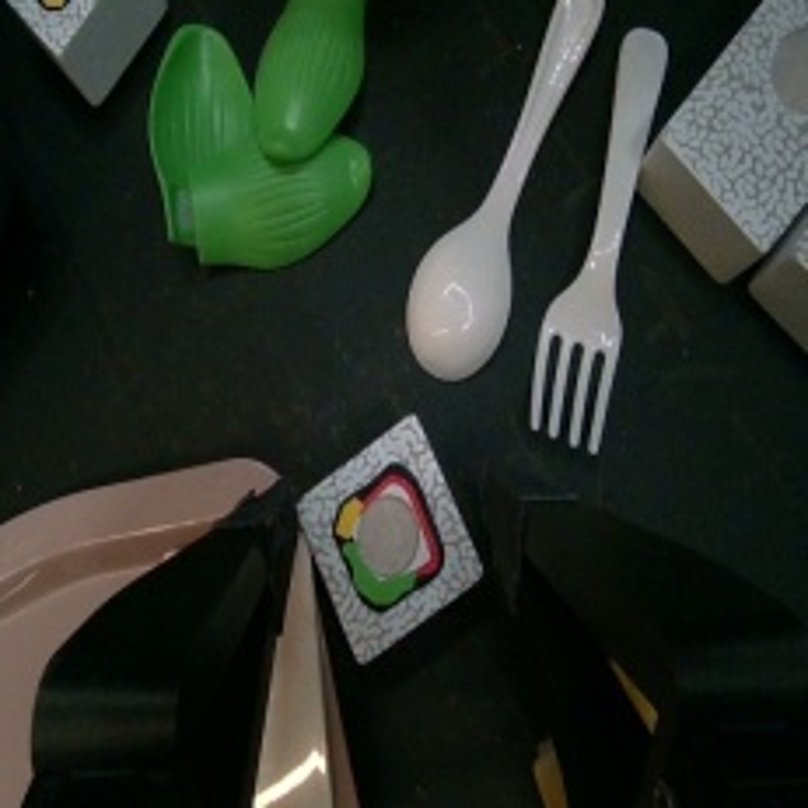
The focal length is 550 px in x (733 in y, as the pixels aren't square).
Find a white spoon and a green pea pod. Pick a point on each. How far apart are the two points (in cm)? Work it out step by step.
White spoon: at (491, 229), depth ~ 16.1 cm
Green pea pod: at (264, 141), depth ~ 16.7 cm
Offset in the image plane ~ 7.1 cm
Depth offset = 16.7 - 16.1 = 0.6 cm
Distance = sqrt(offset in the image plane**2 + depth offset**2) = sqrt(7.1**2 + 0.6**2) = 7.1 cm
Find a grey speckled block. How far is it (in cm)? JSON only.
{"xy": [746, 159], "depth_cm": 14.1}
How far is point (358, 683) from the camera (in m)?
0.153
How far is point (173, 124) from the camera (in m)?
0.173
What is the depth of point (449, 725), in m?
0.148
